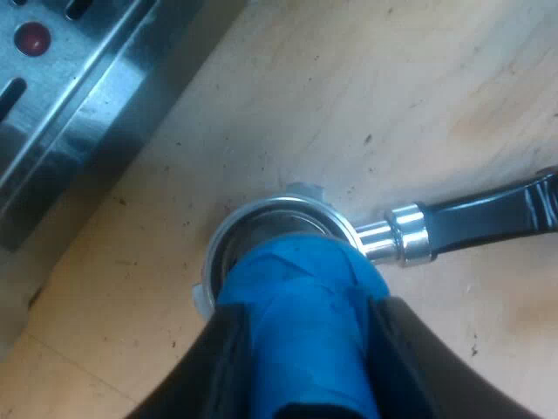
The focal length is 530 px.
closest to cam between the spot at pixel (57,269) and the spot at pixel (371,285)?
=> the spot at pixel (371,285)
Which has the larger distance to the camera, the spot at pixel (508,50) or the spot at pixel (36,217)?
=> the spot at pixel (508,50)
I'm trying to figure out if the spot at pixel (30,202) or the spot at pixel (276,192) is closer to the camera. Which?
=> the spot at pixel (30,202)
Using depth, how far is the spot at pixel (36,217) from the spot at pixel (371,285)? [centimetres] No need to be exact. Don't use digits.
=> eleven centimetres
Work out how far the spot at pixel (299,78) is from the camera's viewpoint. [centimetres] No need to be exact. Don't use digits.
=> twenty-three centimetres
